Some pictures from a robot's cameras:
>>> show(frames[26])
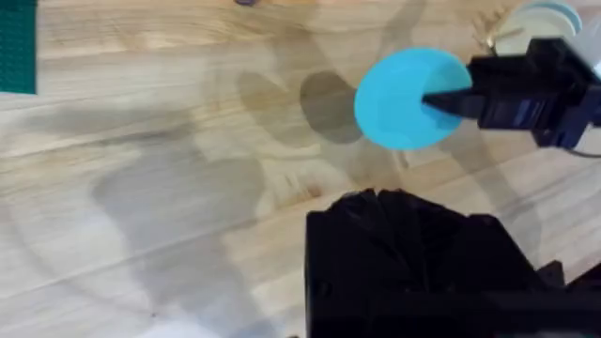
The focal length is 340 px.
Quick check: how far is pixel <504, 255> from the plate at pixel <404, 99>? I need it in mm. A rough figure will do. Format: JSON {"estimate_mm": 234}
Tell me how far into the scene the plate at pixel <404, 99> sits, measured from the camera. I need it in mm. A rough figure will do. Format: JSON {"estimate_mm": 346}
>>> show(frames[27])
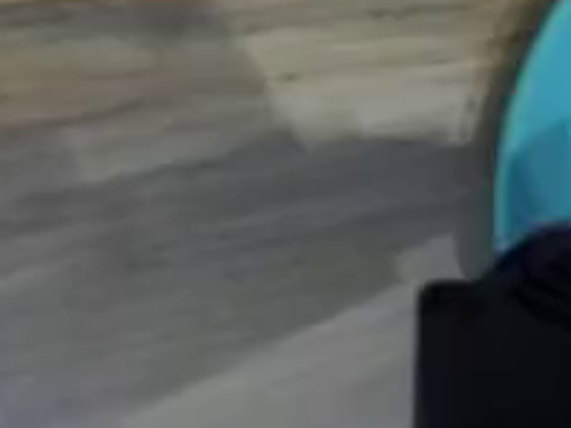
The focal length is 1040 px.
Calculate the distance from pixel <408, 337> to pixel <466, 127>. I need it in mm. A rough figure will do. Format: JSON {"estimate_mm": 45}
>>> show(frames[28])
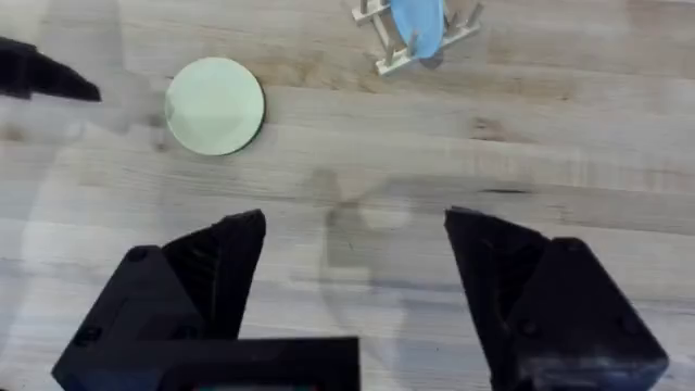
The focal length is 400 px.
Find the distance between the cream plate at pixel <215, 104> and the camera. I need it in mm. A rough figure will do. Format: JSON {"estimate_mm": 468}
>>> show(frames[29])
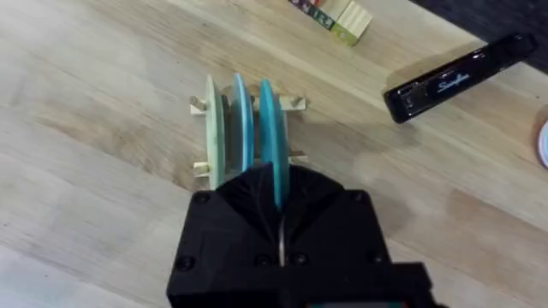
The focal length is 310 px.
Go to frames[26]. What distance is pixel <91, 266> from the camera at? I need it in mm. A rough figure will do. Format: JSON {"estimate_mm": 377}
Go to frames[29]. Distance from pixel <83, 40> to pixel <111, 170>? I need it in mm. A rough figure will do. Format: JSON {"estimate_mm": 146}
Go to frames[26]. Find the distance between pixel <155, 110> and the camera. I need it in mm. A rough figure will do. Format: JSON {"estimate_mm": 399}
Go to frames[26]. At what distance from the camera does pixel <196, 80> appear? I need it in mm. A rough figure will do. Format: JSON {"estimate_mm": 417}
